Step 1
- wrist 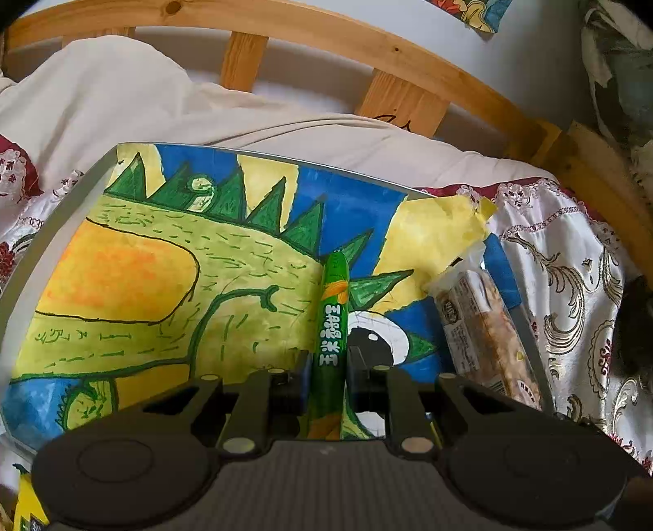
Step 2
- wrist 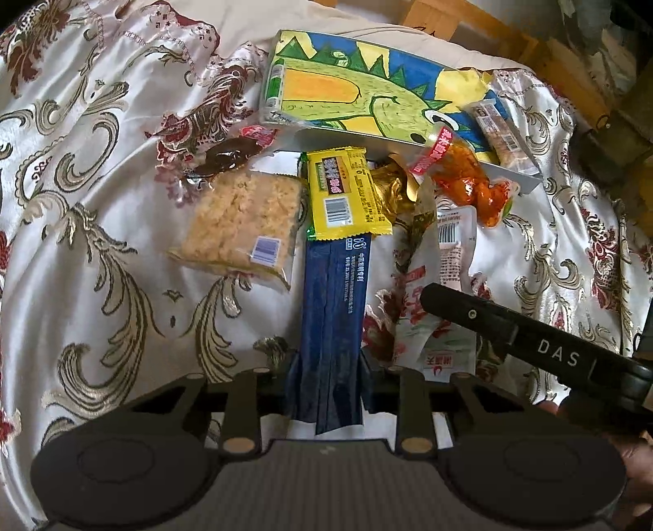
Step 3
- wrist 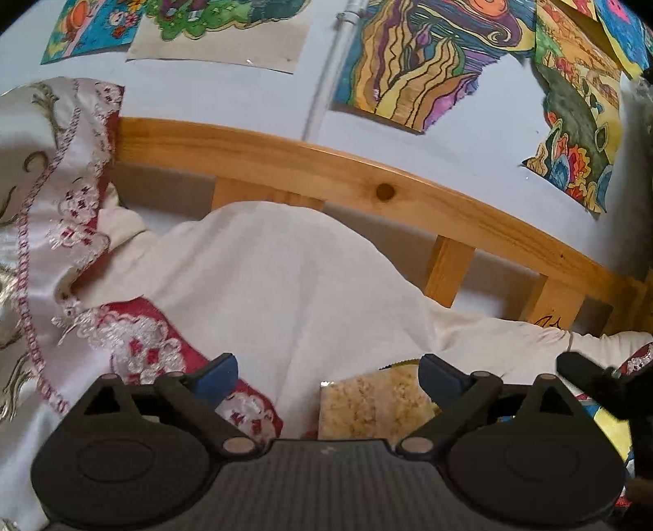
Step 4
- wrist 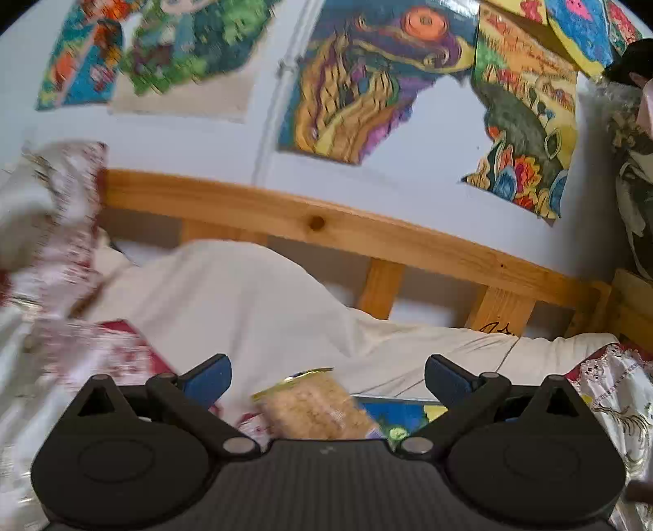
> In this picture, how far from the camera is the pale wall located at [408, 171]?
43.4 cm
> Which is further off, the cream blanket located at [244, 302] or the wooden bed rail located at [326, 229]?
the wooden bed rail
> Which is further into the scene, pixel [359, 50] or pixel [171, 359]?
pixel [359, 50]
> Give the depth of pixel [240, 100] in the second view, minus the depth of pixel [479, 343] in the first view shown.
12.3 cm
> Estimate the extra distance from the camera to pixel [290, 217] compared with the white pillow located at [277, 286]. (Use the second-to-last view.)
3.4 cm
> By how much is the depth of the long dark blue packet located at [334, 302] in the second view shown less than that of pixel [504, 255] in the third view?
16.7 cm
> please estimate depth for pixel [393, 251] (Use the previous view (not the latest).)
34.1 cm
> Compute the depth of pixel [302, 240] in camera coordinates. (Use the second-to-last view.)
25.6 cm
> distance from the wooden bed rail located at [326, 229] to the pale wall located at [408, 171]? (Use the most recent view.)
16.4 cm
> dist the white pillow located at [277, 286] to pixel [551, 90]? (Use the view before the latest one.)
51.0 cm
